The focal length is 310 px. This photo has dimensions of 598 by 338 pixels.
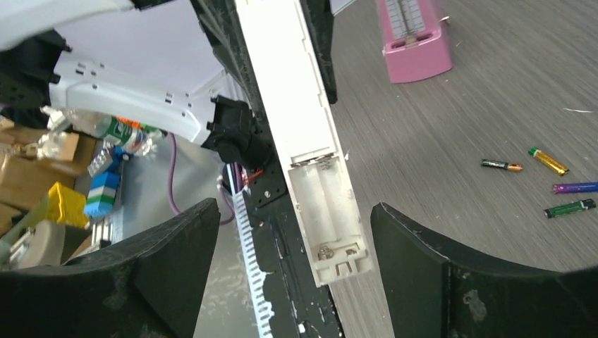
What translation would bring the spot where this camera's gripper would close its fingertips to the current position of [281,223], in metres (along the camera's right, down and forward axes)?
(-0.030, 0.073, 0.361)

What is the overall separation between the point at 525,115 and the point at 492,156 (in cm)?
6.6

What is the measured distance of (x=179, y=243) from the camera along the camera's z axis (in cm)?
9.8

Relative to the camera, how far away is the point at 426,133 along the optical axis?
44.2 centimetres

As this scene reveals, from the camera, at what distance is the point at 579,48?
381 millimetres

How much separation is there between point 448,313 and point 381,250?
0.183ft

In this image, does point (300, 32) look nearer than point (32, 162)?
Yes

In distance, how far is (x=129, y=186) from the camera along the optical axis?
792 mm

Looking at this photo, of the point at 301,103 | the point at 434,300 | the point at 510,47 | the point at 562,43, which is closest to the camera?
the point at 434,300

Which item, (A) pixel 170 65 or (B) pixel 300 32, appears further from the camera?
(A) pixel 170 65

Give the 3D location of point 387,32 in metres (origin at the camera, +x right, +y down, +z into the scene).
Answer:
(0.123, -0.197, 0.432)

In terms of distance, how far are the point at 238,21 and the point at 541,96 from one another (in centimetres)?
41.2

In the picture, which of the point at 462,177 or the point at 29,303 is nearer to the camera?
the point at 29,303

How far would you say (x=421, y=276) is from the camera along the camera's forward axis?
0.285ft

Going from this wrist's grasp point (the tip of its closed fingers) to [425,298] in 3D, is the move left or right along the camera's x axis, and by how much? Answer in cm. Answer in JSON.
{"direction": "right", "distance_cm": 3.7}

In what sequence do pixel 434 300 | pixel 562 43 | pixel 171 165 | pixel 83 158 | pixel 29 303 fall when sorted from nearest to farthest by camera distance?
pixel 29 303 → pixel 434 300 → pixel 562 43 → pixel 171 165 → pixel 83 158

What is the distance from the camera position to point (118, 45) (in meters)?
0.64

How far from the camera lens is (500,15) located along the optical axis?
1.477ft

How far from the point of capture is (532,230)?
337 millimetres

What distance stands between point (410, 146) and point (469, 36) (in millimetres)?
197

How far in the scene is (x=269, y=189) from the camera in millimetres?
543

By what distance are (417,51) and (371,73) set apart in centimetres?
10.8

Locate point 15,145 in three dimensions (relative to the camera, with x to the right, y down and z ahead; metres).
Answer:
(-2.438, -0.210, 2.584)

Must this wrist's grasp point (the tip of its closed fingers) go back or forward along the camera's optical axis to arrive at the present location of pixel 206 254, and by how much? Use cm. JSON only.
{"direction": "back", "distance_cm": 2.3}

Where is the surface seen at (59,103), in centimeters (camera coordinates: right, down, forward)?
(-29.5, -8.2, 36.9)

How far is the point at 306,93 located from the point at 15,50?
14.85 inches

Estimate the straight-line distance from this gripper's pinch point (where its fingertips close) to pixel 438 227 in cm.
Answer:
30.3
